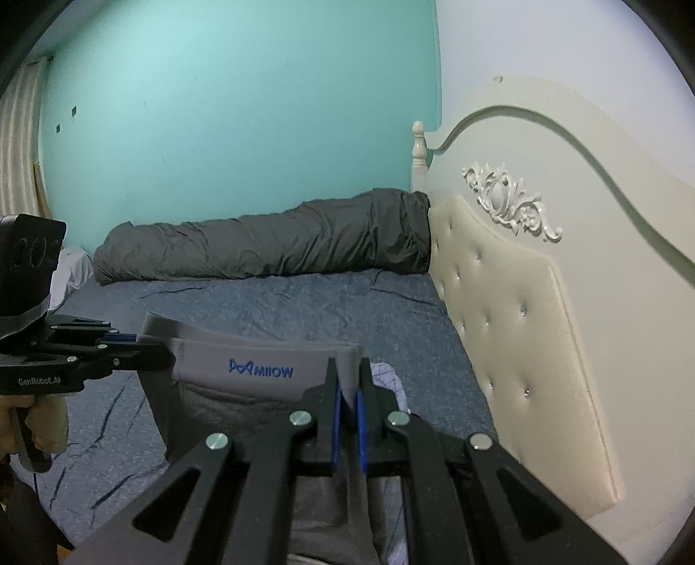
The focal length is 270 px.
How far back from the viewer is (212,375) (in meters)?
0.141

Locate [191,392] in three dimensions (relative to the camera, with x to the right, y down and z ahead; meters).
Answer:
(-0.101, 0.060, 0.144)

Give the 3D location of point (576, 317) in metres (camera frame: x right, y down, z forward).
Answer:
(0.304, 0.025, 0.258)

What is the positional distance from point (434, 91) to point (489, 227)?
85.1 cm

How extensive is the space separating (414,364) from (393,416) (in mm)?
574

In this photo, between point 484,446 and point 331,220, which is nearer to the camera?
point 484,446

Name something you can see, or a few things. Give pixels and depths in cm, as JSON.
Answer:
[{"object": "cream headboard", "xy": [521, 326], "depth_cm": 37.9}, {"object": "grey underwear", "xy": [260, 370], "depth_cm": 13.7}, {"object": "blue bed sheet", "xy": [260, 304], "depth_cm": 89.7}]

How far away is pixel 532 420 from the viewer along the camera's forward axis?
322 mm

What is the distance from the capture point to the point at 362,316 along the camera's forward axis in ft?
2.631

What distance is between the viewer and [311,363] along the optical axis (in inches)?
5.21

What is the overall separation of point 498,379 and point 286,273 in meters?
0.823

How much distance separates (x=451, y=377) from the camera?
561 mm

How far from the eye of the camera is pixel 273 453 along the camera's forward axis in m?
0.062

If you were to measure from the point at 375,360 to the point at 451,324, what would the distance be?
23.9 cm

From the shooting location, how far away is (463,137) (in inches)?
21.28

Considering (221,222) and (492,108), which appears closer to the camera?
(492,108)

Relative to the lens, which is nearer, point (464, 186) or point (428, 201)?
point (464, 186)

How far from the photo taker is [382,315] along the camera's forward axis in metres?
0.794
